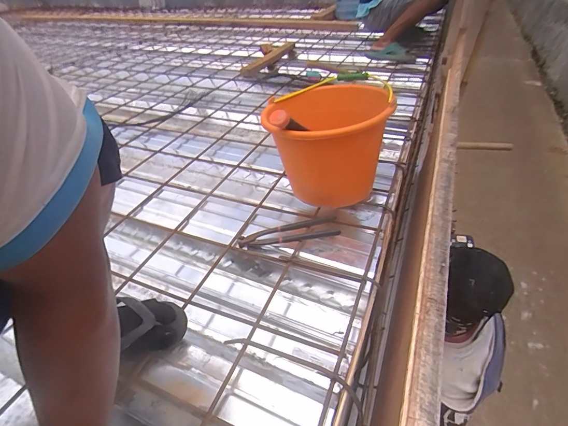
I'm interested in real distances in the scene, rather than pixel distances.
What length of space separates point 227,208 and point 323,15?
2086 mm

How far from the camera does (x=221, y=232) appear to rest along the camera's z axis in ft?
2.46

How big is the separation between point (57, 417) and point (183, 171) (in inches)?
34.32

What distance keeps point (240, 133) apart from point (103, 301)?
107.2 cm

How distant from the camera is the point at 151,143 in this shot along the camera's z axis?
114.6 cm

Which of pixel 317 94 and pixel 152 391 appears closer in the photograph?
pixel 152 391

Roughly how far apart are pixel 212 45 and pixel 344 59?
34.72 inches

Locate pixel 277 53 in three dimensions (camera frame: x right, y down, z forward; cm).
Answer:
(-3.6, -88.6, 176.1)

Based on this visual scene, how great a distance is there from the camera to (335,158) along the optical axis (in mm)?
618

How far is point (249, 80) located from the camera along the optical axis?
149.3cm

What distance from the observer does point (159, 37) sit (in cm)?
225.8

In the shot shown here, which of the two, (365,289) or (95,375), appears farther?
(365,289)

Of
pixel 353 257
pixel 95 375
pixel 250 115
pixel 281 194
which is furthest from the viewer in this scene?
pixel 250 115

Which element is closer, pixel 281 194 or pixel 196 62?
pixel 281 194

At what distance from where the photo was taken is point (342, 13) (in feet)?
6.92

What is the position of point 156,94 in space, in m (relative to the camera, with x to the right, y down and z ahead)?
(-0.591, -0.550, 1.470)

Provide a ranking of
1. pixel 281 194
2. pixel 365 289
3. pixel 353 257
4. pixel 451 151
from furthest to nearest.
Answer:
pixel 281 194 > pixel 451 151 > pixel 353 257 > pixel 365 289

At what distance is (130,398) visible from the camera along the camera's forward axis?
492 millimetres

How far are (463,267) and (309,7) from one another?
236.0cm

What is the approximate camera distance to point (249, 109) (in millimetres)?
1294

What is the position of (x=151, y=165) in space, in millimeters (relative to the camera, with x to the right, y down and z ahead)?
(-476, -172, 1138)

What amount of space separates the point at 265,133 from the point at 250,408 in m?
0.99

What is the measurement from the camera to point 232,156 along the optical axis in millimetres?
1034
